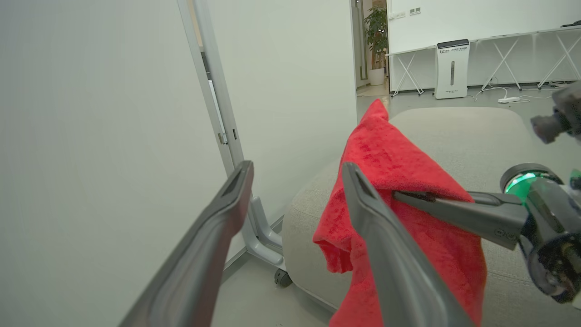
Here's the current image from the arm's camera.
Imagine the robot picked up the potted plant and placed it at the white air purifier. Would it have moved the object closer to the camera or farther from the camera?
closer
Judging by depth from the camera, is the red garment at (398, 168) closer or farther than the white air purifier?
closer
Would moving the red garment at (398, 168) left or right bring it to the horizontal centre of the image?
left
Using the red garment at (398, 168) as the anchor, which vertical direction in the image is the potted plant? Answer up or down.
up
As seen in the frame, should the red garment at (398, 168) be carried up or down to reach the white air purifier?
up
